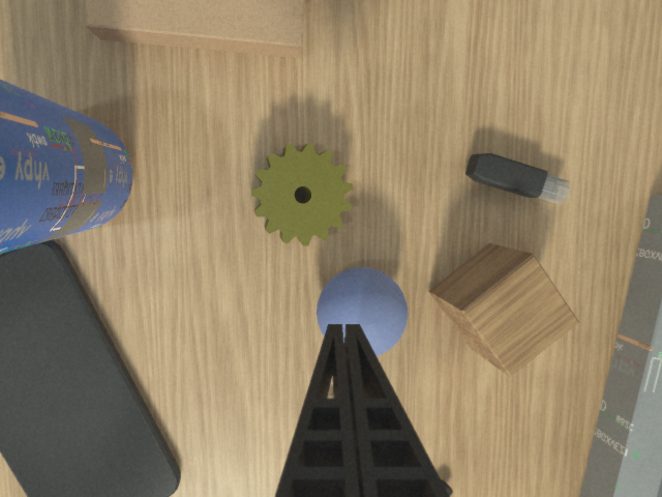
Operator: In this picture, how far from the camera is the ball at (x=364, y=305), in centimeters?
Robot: 20.3 centimeters
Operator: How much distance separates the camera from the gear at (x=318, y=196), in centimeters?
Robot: 21.3 centimeters
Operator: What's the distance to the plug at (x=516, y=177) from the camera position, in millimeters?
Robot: 237 millimeters
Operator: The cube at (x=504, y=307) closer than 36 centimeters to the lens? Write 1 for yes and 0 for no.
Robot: 1
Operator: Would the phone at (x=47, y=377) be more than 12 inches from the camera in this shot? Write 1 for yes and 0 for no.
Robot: 0
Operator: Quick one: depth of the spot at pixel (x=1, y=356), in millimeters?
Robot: 211 millimeters
